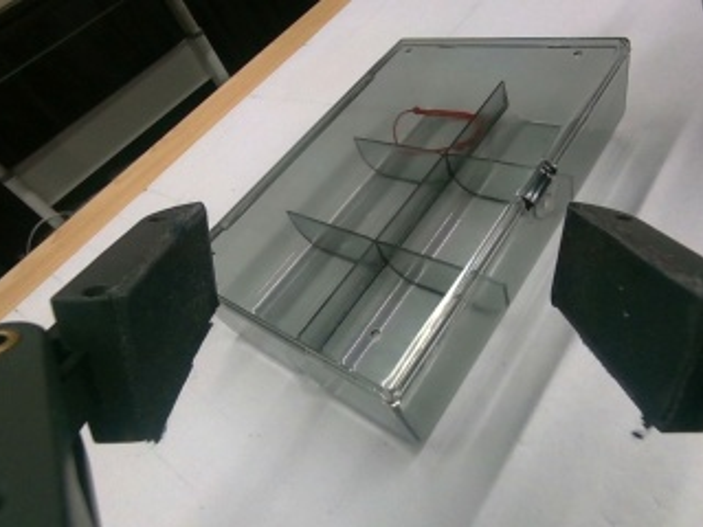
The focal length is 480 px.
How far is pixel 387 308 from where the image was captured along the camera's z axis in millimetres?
213

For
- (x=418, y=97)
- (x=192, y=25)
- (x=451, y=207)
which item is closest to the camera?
(x=451, y=207)

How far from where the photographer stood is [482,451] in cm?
16.1

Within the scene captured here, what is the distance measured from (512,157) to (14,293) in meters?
0.383

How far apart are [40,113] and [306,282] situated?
1.517 m

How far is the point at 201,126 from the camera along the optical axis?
457 millimetres

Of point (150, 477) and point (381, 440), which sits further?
point (150, 477)

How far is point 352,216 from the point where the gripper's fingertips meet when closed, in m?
0.156

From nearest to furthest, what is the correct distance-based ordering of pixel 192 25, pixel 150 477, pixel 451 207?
pixel 150 477 < pixel 451 207 < pixel 192 25

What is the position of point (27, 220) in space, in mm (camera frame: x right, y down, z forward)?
(-976, -129, 1447)

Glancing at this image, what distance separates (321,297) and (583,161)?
133 millimetres

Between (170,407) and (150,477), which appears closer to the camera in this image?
(170,407)

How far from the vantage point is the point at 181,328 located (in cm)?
9.2

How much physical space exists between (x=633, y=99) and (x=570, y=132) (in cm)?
10.0

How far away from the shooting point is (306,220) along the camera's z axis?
0.235m

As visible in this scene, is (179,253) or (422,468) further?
(422,468)

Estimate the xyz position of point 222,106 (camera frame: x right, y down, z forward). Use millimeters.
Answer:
(-125, -153, 468)

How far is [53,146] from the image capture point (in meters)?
1.443

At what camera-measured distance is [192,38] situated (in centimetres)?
161.9

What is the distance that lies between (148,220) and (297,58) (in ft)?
1.230

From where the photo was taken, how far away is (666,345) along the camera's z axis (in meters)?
0.076

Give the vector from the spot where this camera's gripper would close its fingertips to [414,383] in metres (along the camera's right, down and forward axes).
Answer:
(0.011, 0.039, 0.031)

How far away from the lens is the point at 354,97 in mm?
257

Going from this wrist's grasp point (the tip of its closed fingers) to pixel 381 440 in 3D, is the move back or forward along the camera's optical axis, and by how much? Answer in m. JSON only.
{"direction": "forward", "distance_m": 0.069}

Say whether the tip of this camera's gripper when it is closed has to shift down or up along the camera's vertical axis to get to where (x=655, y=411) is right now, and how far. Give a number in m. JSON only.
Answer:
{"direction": "down", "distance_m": 0.030}

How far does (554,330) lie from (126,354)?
0.155m

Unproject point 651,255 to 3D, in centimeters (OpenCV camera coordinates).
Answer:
(5.2, -0.1, 8.1)
